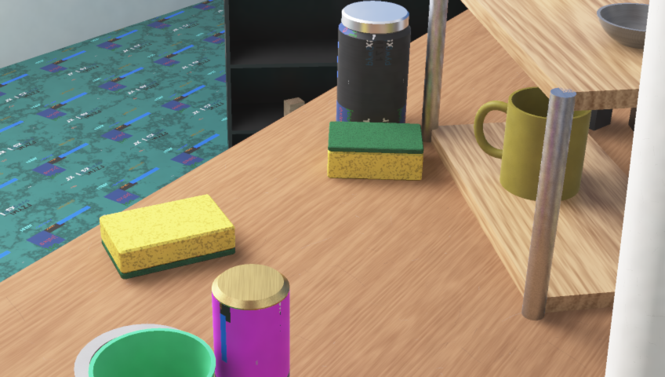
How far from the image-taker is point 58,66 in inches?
124.19

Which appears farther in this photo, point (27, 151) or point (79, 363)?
point (27, 151)

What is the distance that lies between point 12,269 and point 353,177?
49.38 inches

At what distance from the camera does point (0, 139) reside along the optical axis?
270.3cm

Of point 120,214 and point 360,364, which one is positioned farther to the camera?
point 120,214

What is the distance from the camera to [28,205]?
2.402 meters

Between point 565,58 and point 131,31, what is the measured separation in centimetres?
272.2

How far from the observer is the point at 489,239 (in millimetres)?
1024

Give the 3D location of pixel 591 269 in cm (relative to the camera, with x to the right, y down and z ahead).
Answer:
(23.7, 7.3, 95.4)

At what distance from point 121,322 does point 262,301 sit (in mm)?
245

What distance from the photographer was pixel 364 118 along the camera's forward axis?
119.4cm

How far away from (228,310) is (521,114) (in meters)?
0.455

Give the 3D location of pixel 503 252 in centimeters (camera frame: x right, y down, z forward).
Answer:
(16.1, 6.0, 98.7)

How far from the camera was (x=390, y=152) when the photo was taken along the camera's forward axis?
1.116 metres

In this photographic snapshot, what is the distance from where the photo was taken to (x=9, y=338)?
86.9cm

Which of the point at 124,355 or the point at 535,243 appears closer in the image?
the point at 124,355

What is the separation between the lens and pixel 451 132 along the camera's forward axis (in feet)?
3.957
